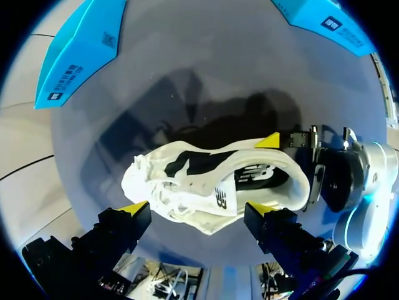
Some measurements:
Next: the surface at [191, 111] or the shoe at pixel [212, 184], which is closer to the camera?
The shoe at pixel [212, 184].
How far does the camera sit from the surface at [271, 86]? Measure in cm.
Approximately 17.8 cm.
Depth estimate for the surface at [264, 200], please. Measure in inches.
Approximately 6.0 in.
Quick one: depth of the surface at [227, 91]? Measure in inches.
Approximately 7.7 in.
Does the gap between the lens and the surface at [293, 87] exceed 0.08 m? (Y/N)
Y.
